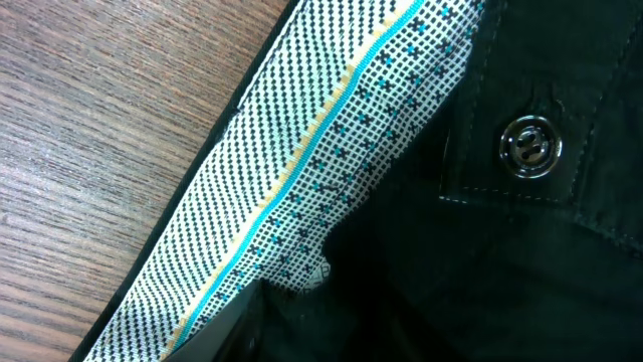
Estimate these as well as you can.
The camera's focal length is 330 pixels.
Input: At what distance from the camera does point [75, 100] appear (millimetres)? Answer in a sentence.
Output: It's roughly 75 mm from the lens.
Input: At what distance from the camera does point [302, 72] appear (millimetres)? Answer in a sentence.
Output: It's roughly 76 mm from the lens.
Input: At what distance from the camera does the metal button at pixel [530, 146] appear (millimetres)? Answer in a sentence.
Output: It's roughly 87 mm from the lens.
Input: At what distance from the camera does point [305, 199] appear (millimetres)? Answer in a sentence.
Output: It's roughly 86 mm from the lens.
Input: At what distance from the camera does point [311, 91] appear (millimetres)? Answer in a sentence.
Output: It's roughly 77 mm from the lens.
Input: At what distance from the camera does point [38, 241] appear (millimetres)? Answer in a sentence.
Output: It's roughly 86 mm from the lens.
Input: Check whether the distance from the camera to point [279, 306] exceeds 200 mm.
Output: No.
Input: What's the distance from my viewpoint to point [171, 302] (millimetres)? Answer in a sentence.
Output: Point [171, 302] sits about 95 mm away.
